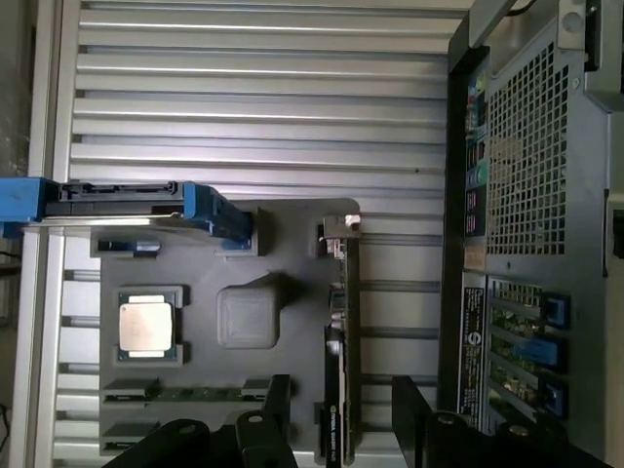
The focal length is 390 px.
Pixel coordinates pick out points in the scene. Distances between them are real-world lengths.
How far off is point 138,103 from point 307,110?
150mm

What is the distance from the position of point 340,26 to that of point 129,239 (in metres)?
0.254

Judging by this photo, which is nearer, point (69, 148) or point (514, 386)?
point (514, 386)

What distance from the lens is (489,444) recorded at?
94 millimetres

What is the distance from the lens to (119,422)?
0.311 meters

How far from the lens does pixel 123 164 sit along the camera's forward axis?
1.105ft

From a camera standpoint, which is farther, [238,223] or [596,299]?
[238,223]

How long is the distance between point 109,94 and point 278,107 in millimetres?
153

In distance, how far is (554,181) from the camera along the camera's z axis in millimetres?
191

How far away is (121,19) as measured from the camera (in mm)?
341

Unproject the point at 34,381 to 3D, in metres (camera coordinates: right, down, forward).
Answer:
(-0.240, 0.124, 0.330)

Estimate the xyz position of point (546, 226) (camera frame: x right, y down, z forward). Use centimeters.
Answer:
(12.3, -0.6, 19.8)

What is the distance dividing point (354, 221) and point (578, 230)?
0.103 meters

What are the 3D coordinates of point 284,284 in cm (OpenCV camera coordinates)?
(-2.3, 3.8, 32.4)

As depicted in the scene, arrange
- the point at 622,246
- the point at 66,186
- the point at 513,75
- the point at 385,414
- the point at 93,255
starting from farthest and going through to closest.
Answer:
the point at 385,414, the point at 93,255, the point at 513,75, the point at 66,186, the point at 622,246

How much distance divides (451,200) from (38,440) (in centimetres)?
40.5

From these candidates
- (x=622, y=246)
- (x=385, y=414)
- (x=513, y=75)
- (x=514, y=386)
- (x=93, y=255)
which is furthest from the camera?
(x=385, y=414)

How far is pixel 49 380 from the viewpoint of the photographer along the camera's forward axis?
1.076ft

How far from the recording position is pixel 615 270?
15.3 centimetres

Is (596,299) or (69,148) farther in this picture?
(69,148)

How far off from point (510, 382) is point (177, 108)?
13.49 inches

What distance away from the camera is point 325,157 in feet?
1.097

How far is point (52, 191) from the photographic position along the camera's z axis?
0.575 ft
